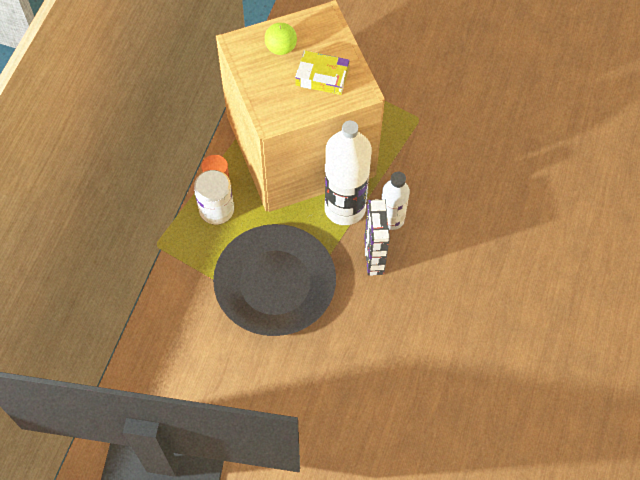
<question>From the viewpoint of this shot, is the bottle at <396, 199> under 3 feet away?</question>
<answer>No.</answer>
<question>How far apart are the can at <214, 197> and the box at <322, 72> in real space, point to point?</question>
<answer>About 1.1 feet, straight-line.</answer>
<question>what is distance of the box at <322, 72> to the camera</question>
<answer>It's about 6.3 feet away.</answer>
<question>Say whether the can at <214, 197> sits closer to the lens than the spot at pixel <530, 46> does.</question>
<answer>Yes.</answer>
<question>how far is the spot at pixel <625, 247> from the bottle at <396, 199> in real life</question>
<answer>They're about 1.7 feet apart.</answer>
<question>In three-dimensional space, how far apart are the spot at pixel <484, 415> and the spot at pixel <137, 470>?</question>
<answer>Roughly 2.2 feet in a straight line.</answer>
